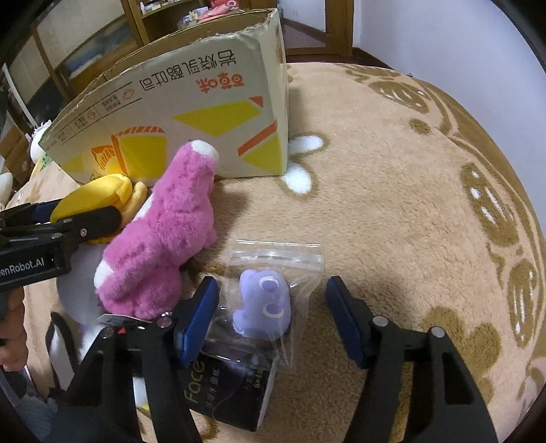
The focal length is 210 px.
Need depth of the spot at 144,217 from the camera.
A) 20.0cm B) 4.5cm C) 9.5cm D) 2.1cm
C)
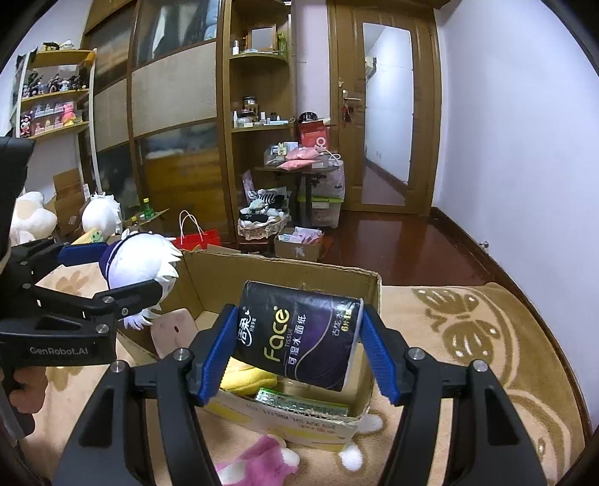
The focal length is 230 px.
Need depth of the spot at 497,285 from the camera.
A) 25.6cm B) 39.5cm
B)
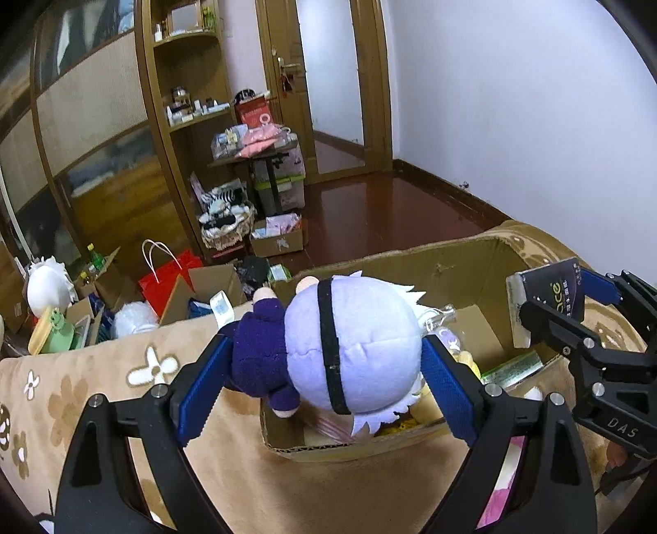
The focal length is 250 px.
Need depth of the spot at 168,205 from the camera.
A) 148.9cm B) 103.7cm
B)
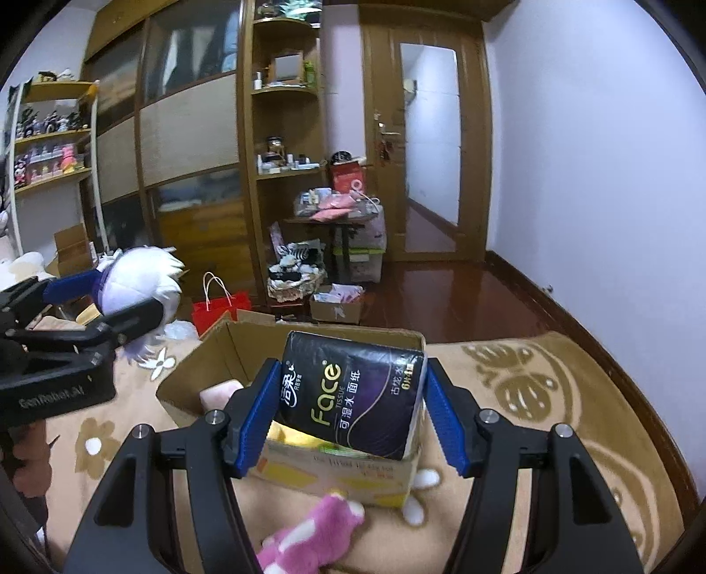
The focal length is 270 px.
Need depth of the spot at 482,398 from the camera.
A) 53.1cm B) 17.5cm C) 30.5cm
C)
